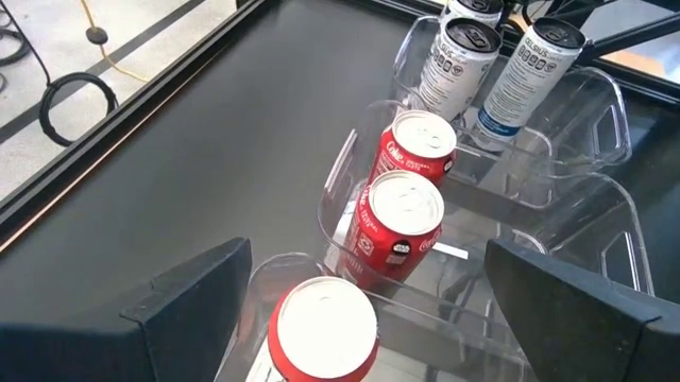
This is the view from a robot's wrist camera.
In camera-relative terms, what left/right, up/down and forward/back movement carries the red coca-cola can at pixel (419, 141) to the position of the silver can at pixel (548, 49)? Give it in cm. Right 15.0 cm, up 10.6 cm and forward 7.1 cm.
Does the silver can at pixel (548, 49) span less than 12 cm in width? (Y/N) Y.
